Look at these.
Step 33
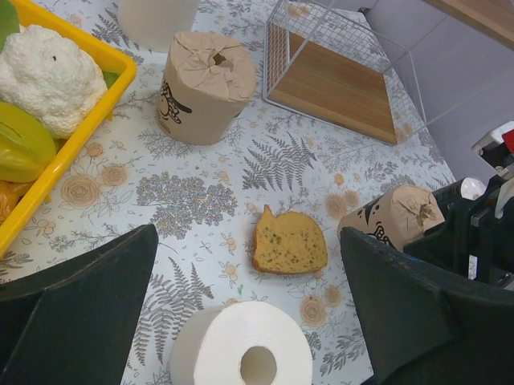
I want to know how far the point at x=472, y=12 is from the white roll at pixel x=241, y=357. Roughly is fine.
They're about 48 centimeters apart.
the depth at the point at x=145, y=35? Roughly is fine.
About 45 centimeters.
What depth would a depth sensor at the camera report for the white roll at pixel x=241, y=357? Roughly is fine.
The depth is 26 centimeters.
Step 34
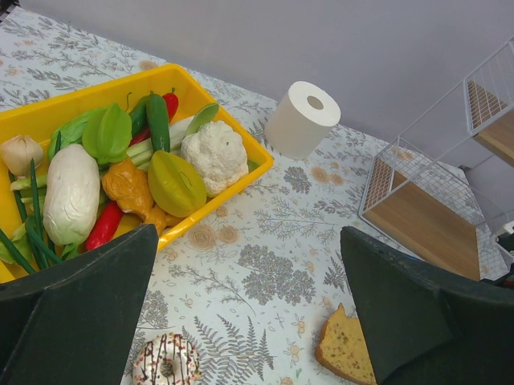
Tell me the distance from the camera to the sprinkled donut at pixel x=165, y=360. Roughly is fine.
About 33 centimeters from the camera.
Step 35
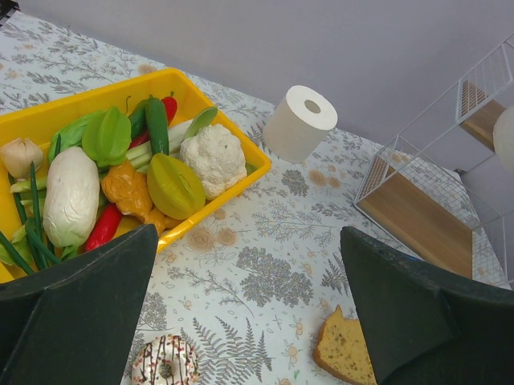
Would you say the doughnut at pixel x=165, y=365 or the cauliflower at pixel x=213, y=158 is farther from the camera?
Farther: the cauliflower
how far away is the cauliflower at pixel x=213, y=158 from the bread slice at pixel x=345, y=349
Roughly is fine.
It's about 32 centimeters.
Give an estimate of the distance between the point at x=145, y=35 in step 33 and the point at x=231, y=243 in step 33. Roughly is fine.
That's roughly 32 centimeters.
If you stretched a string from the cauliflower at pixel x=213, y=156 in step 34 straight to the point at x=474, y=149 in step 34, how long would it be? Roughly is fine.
They're about 79 centimeters apart.
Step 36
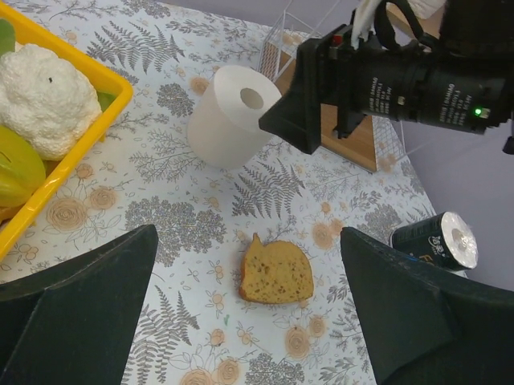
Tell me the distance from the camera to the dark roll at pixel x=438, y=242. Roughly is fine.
The depth is 51 centimeters.
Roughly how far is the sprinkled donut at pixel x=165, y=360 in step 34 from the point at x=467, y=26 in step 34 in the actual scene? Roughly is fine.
That's roughly 75 centimeters.
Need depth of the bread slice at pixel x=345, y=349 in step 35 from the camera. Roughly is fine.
Depth: 43 centimeters.
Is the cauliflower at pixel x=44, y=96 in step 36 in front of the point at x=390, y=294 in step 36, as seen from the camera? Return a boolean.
False
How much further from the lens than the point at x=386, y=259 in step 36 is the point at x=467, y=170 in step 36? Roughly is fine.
Depth difference is 59 centimeters.
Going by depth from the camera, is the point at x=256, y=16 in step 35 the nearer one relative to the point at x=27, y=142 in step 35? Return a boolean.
False
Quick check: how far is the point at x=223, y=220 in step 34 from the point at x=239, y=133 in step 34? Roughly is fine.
The distance is about 14 centimeters.
